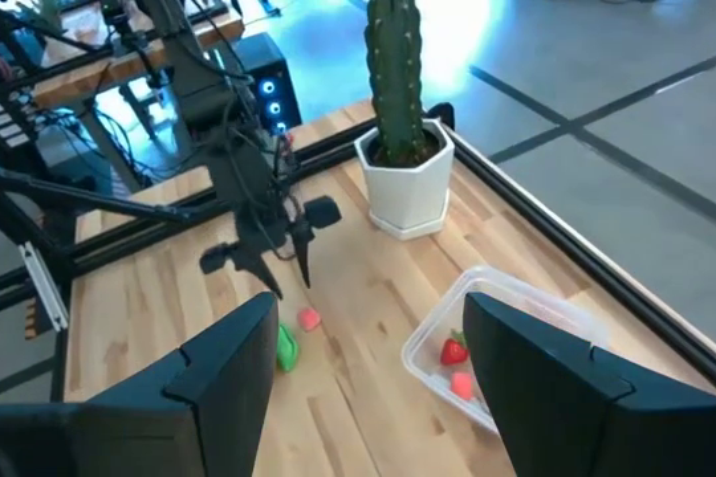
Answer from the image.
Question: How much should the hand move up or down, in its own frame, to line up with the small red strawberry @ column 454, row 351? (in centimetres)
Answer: Move the gripper 25.4 centimetres down.

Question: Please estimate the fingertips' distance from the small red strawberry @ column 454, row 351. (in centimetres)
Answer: My estimate: 44.0 centimetres.

